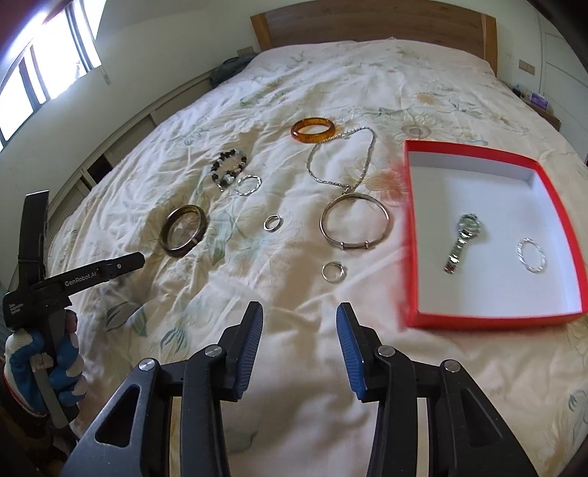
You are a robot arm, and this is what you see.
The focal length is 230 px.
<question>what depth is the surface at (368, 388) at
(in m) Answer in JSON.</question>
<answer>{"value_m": 0.061}</answer>
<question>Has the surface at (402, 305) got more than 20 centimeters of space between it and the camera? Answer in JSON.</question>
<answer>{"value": false}</answer>
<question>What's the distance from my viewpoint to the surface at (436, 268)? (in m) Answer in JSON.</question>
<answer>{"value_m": 0.174}</answer>
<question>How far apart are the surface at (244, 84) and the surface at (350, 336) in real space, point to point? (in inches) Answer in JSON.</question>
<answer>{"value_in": 41.5}</answer>
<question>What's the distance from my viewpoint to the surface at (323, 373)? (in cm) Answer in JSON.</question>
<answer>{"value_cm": 15.0}</answer>
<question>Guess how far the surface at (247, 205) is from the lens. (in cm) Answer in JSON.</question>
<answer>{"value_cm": 27.1}</answer>
